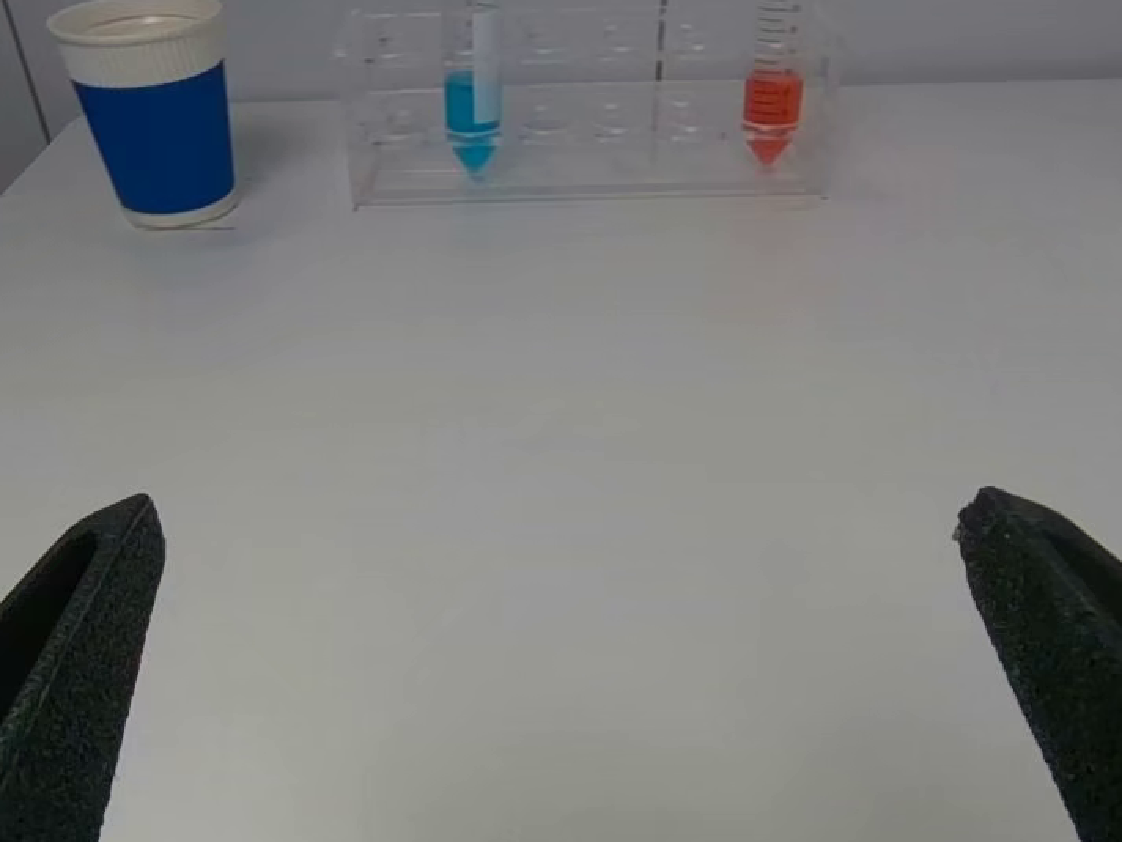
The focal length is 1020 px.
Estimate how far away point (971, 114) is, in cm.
59.4
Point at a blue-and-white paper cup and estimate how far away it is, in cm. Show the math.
Position in the image: (150, 137)
Opposite edges: (86, 115), (227, 105)
Size in the image = sqrt((227 - 86)^2 + (115 - 105)^2) = 141 px
Actual size: about 6.4 cm
Depth = focal length * actual size / size in the image = 1020 * 6.4 / 141 = 46.3 cm
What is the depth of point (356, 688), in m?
0.278
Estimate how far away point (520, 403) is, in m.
0.379
